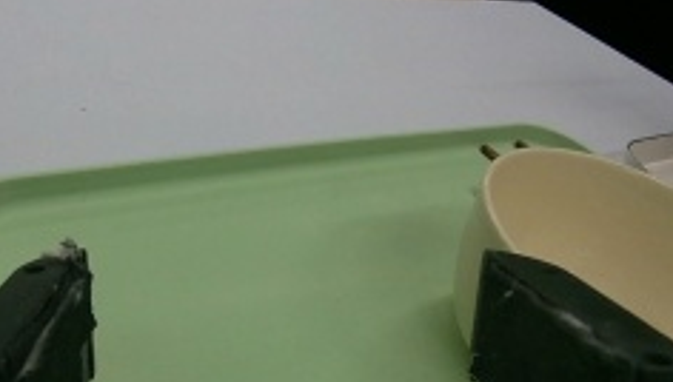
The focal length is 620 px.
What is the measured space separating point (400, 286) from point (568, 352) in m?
0.190

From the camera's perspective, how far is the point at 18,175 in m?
0.234

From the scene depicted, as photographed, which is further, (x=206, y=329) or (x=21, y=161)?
(x=21, y=161)

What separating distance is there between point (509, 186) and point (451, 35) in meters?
0.341

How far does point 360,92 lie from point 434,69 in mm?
96

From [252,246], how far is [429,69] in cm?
27.8

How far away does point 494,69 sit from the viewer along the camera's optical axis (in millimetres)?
533

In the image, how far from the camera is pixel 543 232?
0.276 m

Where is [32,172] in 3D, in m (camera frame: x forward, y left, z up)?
(0.255, 0.133, 0.009)

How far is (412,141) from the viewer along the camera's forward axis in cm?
36.5

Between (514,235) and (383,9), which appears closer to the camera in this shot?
(514,235)

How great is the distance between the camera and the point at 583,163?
0.271 m

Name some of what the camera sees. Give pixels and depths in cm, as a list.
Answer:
- cream bowl (660,260): 27.4 cm

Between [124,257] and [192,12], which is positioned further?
[192,12]

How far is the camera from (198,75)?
373 mm

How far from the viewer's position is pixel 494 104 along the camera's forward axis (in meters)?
0.475

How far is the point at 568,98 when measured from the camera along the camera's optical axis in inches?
20.93

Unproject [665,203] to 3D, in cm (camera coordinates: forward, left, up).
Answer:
(27.2, -13.0, -0.6)
